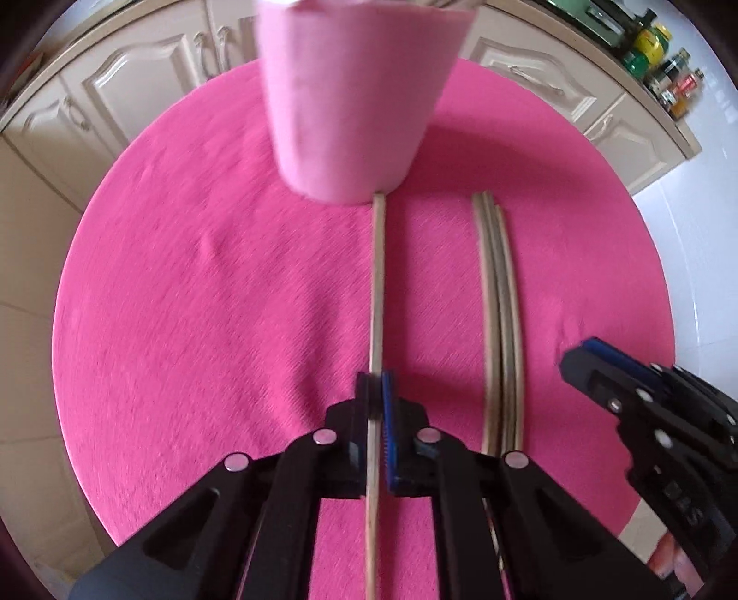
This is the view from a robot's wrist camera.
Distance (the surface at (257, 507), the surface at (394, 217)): 14.4 cm
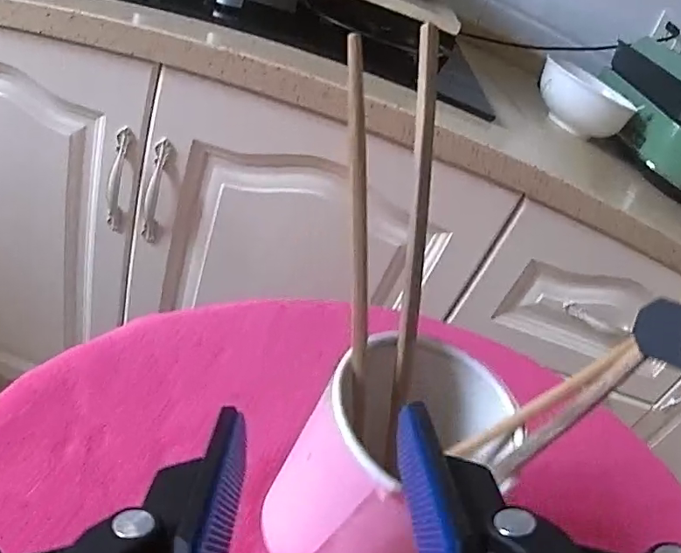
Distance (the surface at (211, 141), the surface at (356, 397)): 41.8 cm
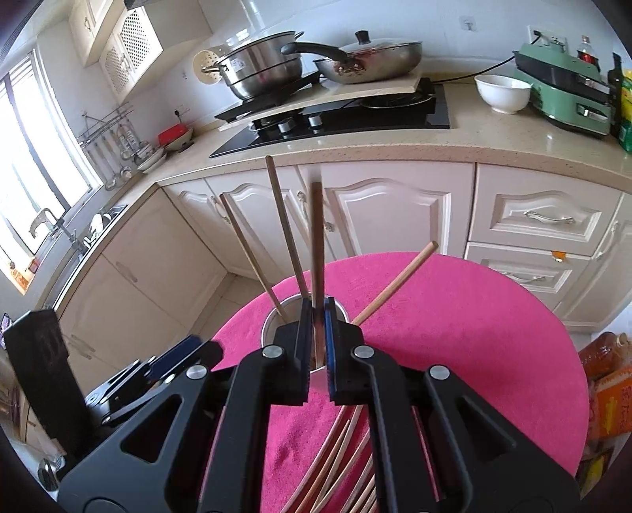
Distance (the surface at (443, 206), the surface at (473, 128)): 18.7 cm
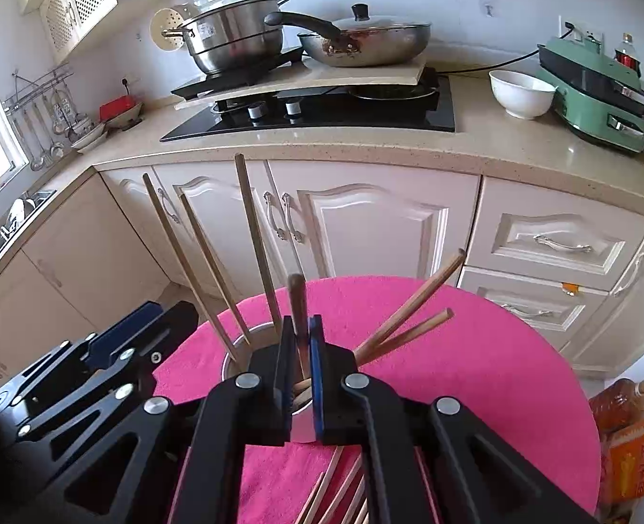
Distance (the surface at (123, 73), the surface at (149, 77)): 22.9 cm
